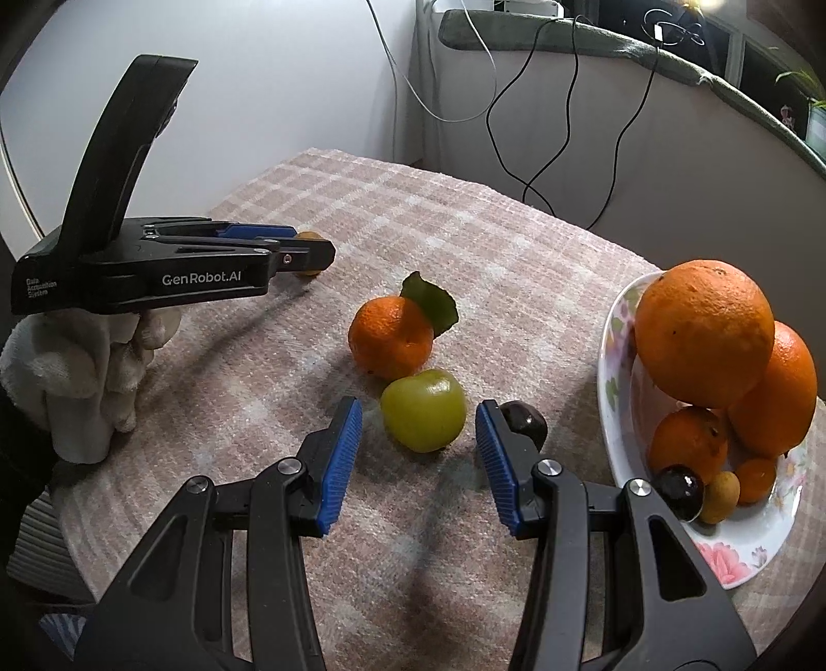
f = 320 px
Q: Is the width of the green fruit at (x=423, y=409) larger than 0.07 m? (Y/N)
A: N
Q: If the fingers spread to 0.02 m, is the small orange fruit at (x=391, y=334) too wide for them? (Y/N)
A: Y
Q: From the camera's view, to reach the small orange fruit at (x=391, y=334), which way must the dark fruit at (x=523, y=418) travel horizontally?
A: left
